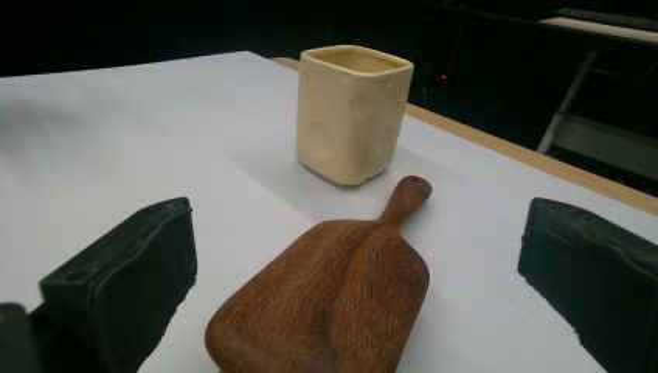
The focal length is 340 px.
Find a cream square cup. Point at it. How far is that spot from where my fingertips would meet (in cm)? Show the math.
Where the fingertips would meet: at (354, 212), depth ~ 11.2 cm
Cream square cup: at (354, 80), depth ~ 25.7 cm
Ahead = object depth - fingertip depth = 25.7 - 11.2 = 14.5 cm
Right of the fingertips ~ 1.2 cm
Down from the fingertips ~ -9.0 cm
Distance = sqrt(ahead**2 + right**2 + down**2) = sqrt(14.5**2 + 1.2**2 + (-9.0)**2) = 17.1 cm
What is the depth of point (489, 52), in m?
1.65
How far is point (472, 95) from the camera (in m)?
1.75
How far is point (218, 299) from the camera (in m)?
0.21
